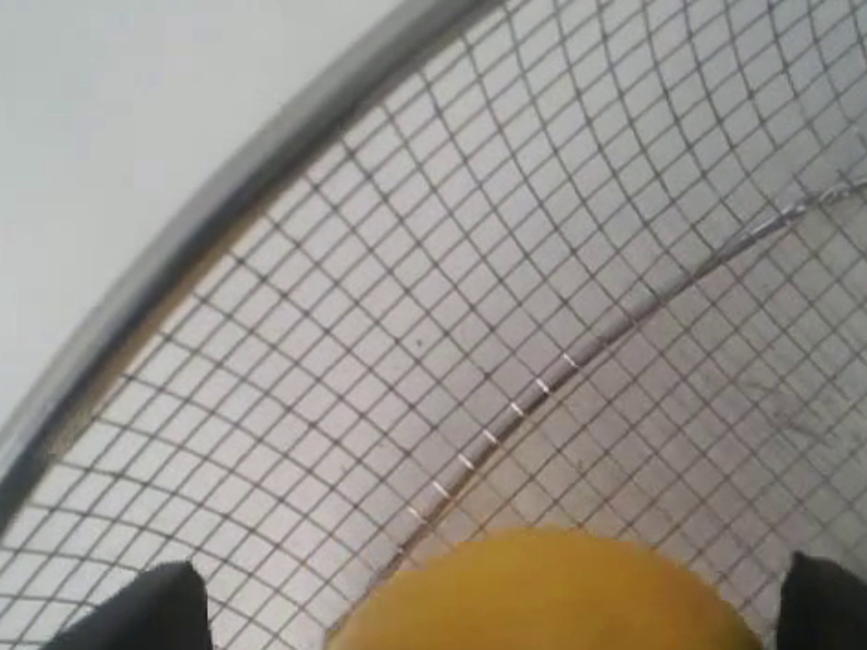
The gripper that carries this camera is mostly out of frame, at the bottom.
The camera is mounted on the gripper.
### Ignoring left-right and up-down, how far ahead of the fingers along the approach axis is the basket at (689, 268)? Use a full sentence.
For the fingertips to be even with the basket, the arm must advance 69 mm.

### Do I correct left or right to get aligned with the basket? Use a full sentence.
To grasp the basket, the jaws have to slide right.

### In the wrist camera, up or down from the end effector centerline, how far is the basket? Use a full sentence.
In the end effector frame, the vertical misalignment between the approach axis and the basket is 32 mm up.

